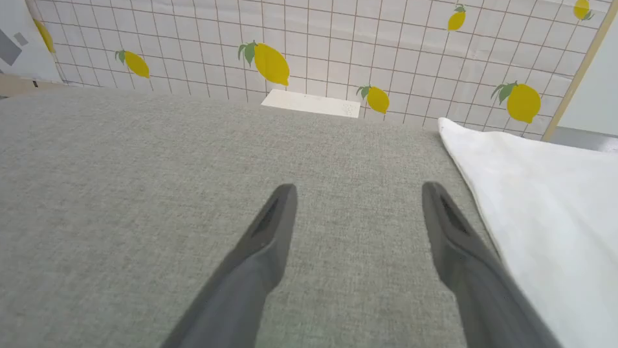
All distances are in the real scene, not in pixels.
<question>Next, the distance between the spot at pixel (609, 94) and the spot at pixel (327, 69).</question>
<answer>77.5 centimetres</answer>
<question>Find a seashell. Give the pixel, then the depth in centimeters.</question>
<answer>Seashell not visible</answer>
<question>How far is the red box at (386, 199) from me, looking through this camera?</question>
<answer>No red box in view</answer>
